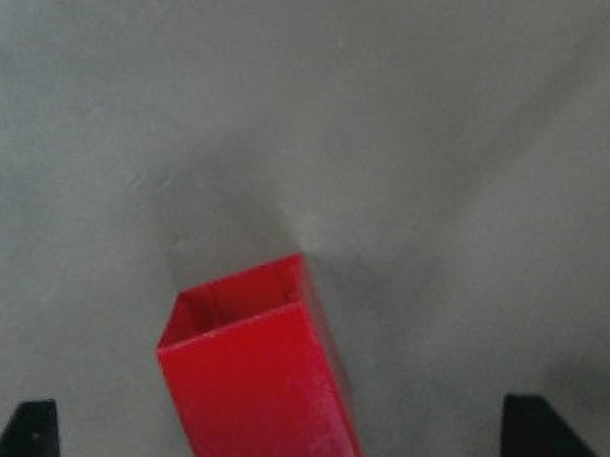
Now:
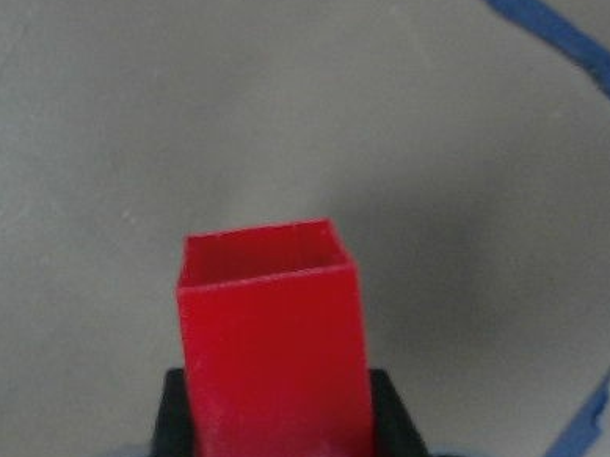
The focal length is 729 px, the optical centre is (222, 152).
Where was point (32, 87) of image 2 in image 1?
[193, 42]
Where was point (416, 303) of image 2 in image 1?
out of view
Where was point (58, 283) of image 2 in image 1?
[191, 272]
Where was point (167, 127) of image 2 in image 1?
[342, 108]
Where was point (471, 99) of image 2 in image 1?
out of view
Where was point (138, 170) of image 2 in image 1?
[302, 153]
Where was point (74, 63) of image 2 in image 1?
[245, 20]
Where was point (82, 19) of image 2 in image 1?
out of view
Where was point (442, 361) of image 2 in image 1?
out of view
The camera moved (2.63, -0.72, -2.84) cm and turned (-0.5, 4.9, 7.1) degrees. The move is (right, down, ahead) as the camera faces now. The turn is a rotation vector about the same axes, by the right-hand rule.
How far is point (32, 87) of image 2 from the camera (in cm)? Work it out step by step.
Match in image 1: (193, 42)
Lens distortion: small
Without the rotation = (193, 42) rotated by (0.5, -4.9, -7.1) degrees = (116, 43)
Parallax in x = 116 − 32 = 84 px
Pixels from centre = 116 − 222 = -106 px
Depth = (focal length × move right − pixels from centre × move ahead) ÷ parallax = (729 × 2.63 − (-106) × (-2.84)) ÷ 84 = (1917.27 − 301.04) ÷ 84 = 1616.23 ÷ 84 = 19.2 cm
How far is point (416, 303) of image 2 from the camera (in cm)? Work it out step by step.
Match in image 1: out of view, so can't triangulate
Depth by eye ≈ 20.5 cm
